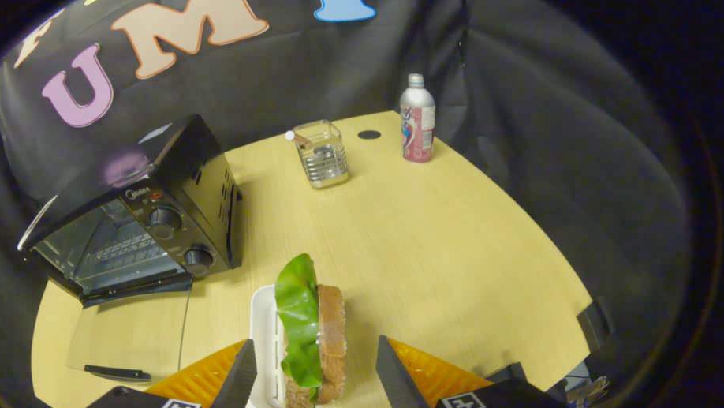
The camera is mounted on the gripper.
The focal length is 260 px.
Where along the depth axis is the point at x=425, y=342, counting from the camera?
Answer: 9.3 in
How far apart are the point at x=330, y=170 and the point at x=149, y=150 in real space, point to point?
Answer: 11.9 in
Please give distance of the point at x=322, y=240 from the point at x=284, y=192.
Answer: 6.4 in
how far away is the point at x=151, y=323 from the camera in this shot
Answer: 9.9 in
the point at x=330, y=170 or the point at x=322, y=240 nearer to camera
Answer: The point at x=322, y=240
